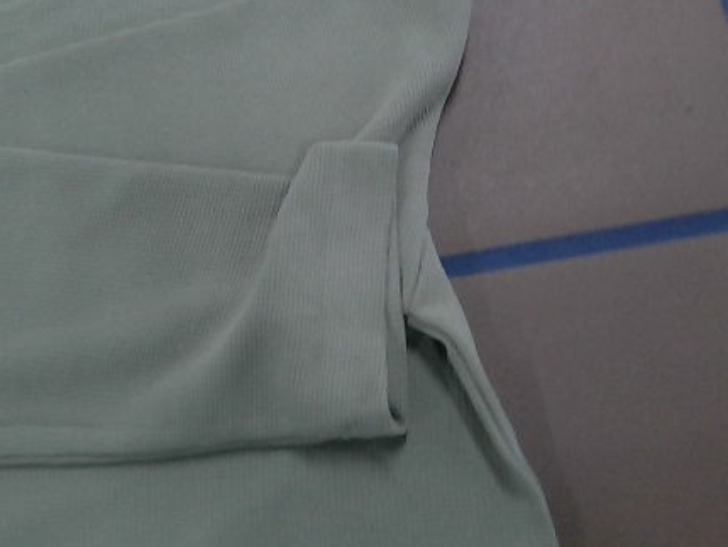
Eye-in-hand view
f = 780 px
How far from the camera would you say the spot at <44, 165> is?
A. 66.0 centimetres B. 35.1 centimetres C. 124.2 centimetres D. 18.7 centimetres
B
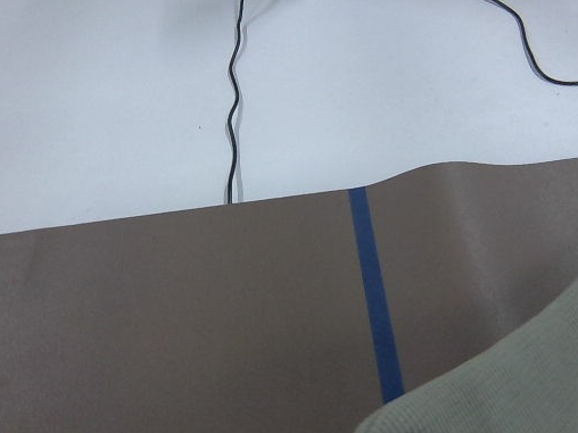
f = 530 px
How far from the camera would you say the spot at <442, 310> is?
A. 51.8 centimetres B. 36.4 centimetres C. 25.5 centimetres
C
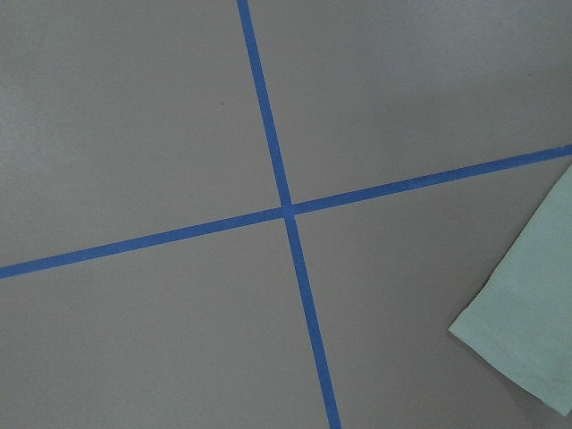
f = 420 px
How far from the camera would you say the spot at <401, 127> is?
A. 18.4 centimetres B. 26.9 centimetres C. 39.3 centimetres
C
